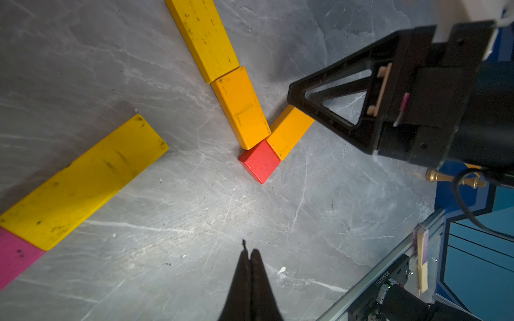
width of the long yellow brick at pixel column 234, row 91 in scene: 3.1 cm
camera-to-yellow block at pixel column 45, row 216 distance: 10.5 cm
